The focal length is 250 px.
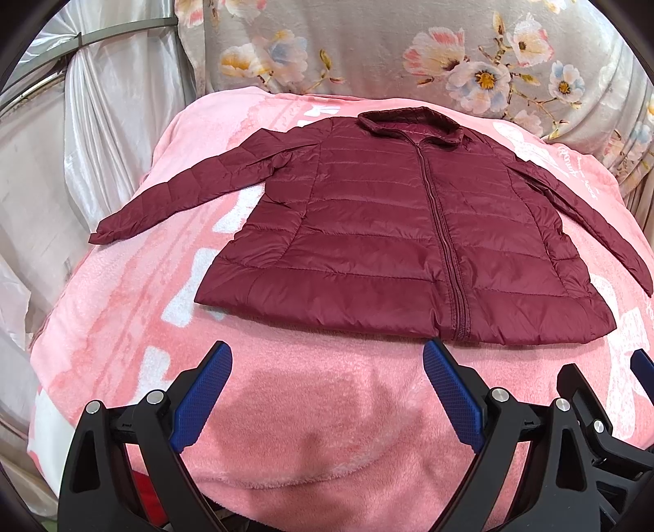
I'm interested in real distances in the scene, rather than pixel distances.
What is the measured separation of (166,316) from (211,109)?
591mm

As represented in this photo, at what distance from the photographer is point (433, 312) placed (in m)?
0.200

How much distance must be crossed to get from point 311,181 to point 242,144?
24.1 cm

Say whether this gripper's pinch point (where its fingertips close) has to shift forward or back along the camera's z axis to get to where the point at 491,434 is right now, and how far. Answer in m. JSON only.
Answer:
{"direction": "back", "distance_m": 0.081}

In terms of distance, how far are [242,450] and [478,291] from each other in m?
0.259

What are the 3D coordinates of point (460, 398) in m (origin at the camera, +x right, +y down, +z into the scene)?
(0.047, 0.043, 0.072)

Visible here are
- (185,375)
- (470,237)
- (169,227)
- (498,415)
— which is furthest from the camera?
(169,227)

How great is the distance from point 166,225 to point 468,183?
51.2 centimetres

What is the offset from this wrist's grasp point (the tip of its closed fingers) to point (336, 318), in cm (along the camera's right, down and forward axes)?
(0.7, 0.2, 7.7)

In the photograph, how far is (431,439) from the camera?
6.36 inches

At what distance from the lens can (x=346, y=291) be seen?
22.3cm

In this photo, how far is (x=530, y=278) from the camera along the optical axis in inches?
8.79

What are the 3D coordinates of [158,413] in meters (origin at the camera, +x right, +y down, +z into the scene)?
(-0.054, 0.044, 0.058)

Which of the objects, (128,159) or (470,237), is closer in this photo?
(470,237)

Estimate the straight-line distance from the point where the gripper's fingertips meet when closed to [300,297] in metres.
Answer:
0.095

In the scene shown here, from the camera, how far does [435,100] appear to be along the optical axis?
23.27 inches

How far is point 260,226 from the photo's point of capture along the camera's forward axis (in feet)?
1.012

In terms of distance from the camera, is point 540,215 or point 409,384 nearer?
point 409,384

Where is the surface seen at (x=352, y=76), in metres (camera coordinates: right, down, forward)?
(0.071, -0.580, 0.568)

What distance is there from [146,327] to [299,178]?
1.019 feet

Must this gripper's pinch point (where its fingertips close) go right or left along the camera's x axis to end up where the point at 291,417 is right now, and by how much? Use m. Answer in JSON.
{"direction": "left", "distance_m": 0.030}

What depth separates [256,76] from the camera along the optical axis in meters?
0.583

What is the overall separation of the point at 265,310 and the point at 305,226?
5.02 inches

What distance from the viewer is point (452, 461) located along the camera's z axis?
14.5cm

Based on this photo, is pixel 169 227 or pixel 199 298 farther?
pixel 169 227

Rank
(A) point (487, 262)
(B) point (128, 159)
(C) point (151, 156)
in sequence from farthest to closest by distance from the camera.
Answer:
(C) point (151, 156)
(B) point (128, 159)
(A) point (487, 262)

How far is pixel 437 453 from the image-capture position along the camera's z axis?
152 millimetres
